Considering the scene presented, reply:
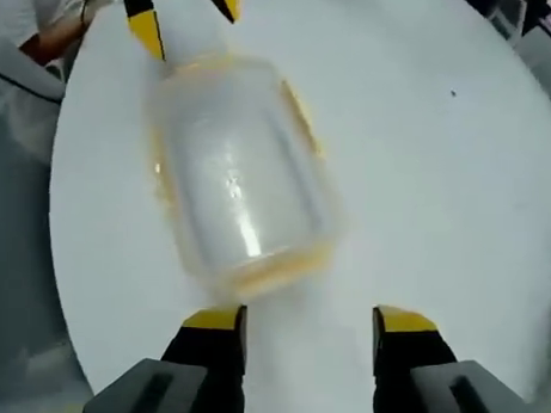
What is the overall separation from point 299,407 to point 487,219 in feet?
0.988

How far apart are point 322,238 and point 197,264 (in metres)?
0.111

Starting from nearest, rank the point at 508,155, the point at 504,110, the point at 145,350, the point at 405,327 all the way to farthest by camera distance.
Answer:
the point at 405,327
the point at 145,350
the point at 508,155
the point at 504,110

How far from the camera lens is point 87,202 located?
217 millimetres

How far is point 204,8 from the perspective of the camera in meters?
0.320

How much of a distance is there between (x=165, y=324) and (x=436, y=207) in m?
0.294

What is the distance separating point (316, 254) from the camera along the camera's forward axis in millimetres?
215

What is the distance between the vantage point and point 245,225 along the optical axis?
220 mm

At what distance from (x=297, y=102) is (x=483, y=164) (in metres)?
0.269

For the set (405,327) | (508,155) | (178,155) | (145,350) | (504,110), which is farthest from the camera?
(504,110)

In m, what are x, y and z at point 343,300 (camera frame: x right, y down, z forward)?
(0.058, 0.082, 0.204)

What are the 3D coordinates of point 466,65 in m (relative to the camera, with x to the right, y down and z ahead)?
(0.367, -0.280, 0.331)

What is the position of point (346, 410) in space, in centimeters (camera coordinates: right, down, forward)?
(5.7, 19.0, 17.1)

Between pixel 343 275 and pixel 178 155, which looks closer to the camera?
pixel 343 275

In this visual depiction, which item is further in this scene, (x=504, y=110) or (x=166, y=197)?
(x=504, y=110)

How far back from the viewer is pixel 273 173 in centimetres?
23.6

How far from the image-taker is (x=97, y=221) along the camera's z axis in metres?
0.213

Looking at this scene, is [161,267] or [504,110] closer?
[161,267]

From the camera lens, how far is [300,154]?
0.243 meters

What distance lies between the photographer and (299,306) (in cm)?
20.2

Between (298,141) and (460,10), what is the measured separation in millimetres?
817

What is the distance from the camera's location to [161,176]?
23.0 cm

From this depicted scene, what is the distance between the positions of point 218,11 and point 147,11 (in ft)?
0.836
